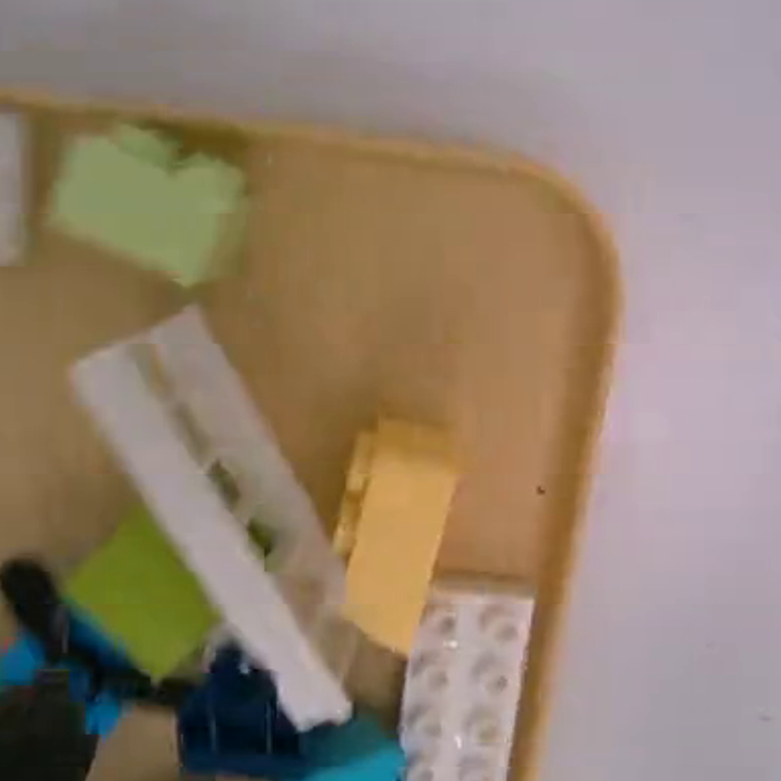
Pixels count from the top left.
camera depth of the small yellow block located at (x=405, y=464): 180 mm.
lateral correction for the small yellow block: Left 13 mm.
